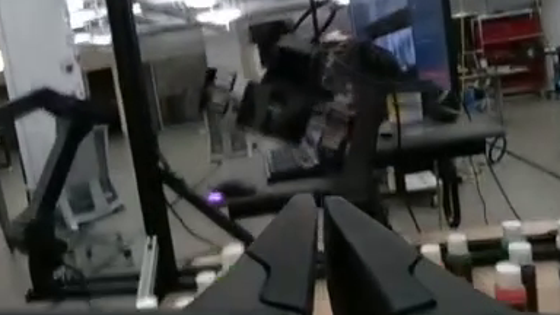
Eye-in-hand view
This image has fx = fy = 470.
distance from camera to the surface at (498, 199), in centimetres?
367.1 centimetres
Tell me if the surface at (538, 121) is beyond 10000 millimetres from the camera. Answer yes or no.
no
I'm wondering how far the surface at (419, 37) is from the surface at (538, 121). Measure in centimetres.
520.2 centimetres
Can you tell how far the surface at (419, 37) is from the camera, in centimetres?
117.5 centimetres
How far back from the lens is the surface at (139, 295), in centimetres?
79.8 centimetres
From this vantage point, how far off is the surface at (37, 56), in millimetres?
3630 millimetres
